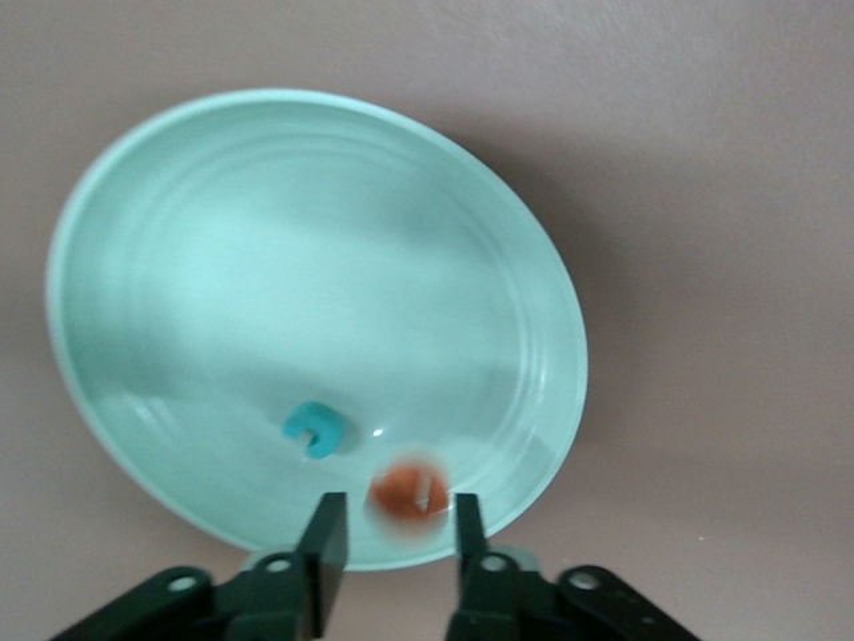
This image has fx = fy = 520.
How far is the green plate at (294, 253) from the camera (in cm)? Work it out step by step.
Actual size ~ 19.4 cm
Opposite edges: (47, 273), (586, 381)
Apparent size = sqrt((586 - 47)**2 + (381 - 273)**2) = 550 px
Distance from the camera = focal length * actual size / apparent size = 520 * 19.4 / 550 = 18.3 cm
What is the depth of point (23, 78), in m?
0.182
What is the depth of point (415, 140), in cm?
16.0
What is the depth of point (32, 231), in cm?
20.7
